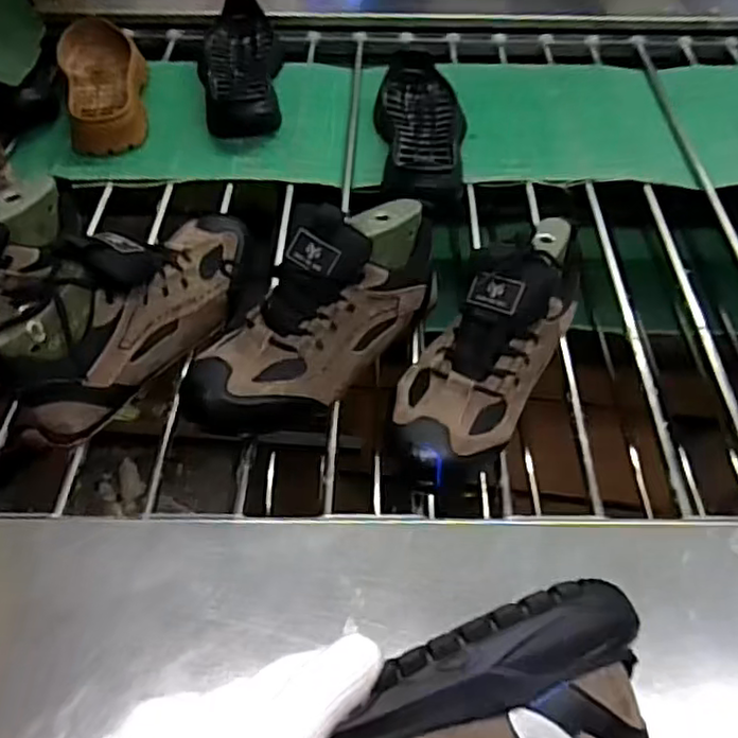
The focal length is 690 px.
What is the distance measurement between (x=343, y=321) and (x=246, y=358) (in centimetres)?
8.4

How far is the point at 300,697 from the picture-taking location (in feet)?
0.96

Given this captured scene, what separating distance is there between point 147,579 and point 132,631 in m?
0.04

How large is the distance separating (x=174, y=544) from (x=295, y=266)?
23.0 centimetres

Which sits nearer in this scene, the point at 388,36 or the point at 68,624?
the point at 68,624

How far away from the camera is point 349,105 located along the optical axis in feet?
2.96

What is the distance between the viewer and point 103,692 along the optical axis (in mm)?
415

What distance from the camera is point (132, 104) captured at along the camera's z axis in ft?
2.74

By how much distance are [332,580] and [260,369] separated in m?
0.17

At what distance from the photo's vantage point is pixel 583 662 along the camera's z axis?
34.6 centimetres

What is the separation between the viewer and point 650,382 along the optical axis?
2.027 ft

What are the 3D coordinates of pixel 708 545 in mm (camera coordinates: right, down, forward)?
(238, 124, 480)

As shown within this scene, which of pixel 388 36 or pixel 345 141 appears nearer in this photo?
pixel 345 141

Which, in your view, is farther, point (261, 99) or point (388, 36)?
point (388, 36)

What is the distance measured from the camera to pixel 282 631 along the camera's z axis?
1.459ft

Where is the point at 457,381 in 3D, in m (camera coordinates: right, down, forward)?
(0.068, 0.009, 0.527)

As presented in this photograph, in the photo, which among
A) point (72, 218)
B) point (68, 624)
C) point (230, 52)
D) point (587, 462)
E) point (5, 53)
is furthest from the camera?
point (230, 52)

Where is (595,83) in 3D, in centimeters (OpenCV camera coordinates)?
(30.6, -38.6, 92.6)

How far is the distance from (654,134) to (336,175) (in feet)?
1.32

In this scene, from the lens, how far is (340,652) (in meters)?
0.32

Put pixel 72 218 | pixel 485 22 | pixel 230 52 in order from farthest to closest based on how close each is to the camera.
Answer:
pixel 485 22 > pixel 230 52 > pixel 72 218

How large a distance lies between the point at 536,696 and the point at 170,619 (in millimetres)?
239

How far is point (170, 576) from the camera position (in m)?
0.47
